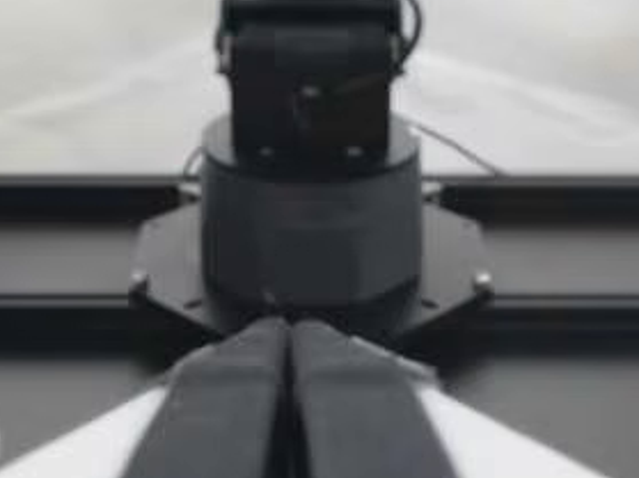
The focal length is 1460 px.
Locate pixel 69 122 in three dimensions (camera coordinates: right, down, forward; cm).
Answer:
(-17.0, -8.0, 100.2)

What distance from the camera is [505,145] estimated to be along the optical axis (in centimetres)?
100.8

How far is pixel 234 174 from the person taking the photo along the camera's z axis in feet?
2.46

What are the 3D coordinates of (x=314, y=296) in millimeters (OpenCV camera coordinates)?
(-2, 30, 762)

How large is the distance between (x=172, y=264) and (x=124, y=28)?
239 millimetres

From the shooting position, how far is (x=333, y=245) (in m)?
0.75

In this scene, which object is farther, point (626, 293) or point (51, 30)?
point (51, 30)

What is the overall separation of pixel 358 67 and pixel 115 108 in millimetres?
340

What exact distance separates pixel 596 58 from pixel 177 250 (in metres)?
0.34

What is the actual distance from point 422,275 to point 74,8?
0.33 metres

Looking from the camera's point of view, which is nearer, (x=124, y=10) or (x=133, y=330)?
(x=133, y=330)

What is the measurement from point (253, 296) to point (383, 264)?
0.07 m

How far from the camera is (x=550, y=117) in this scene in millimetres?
999

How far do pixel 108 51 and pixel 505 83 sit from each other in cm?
26.8

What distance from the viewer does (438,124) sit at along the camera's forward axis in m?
1.01

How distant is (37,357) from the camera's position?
0.76 meters

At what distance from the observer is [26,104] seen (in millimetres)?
999

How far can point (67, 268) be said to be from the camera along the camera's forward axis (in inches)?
33.18

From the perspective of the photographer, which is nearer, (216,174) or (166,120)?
(216,174)

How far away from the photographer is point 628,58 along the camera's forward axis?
0.98 metres

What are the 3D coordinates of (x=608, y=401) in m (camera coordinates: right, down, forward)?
(0.142, 0.080, 0.720)
